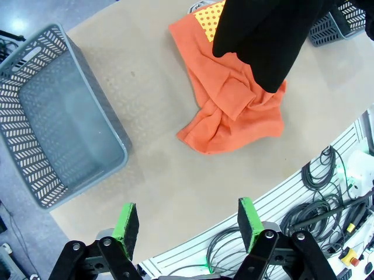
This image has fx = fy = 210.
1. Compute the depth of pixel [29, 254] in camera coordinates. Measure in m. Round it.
1.29m.
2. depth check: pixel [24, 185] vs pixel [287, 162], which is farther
Pixel [287, 162].
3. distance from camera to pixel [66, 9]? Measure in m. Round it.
1.14m.
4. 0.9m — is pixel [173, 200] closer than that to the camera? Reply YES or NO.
YES.
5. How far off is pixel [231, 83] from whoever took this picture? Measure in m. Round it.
0.40m.
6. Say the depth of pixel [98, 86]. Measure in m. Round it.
0.40m.
